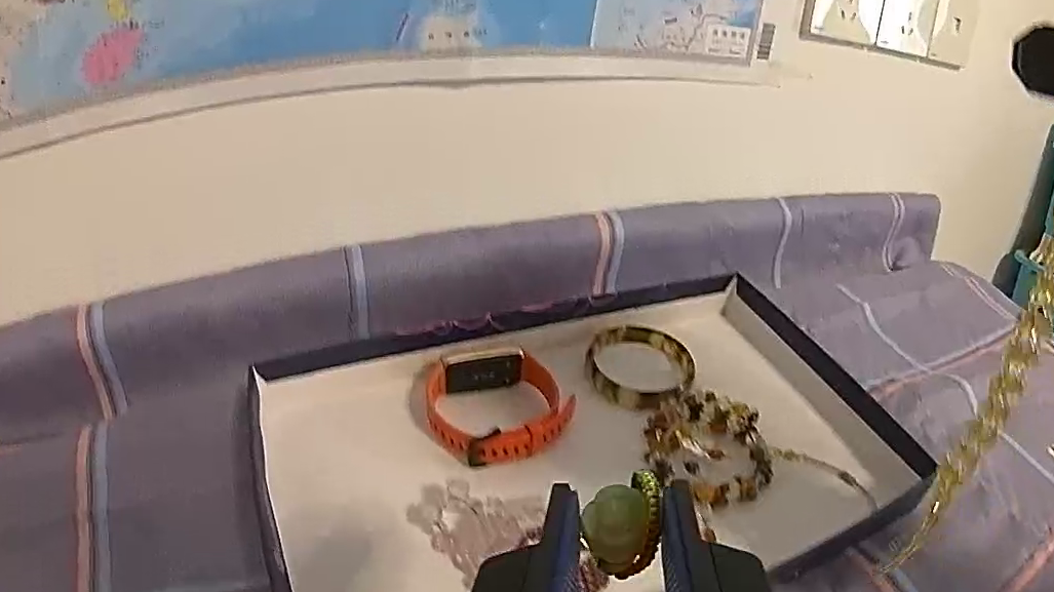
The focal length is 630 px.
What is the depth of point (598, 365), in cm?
35.1
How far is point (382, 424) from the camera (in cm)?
29.2
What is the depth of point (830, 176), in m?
0.535
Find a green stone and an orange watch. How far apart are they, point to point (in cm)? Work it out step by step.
Green stone: at (612, 521), depth: about 11.9 cm
Orange watch: at (498, 368), depth: about 31.8 cm
Difference in the image plane: about 6.3 cm
Depth difference = 31.8 - 11.9 = 19.9 cm
Total distance = sqrt(difference in the image plane^2 + depth difference^2) = sqrt(6.3^2 + 19.9^2) = 20.9 cm
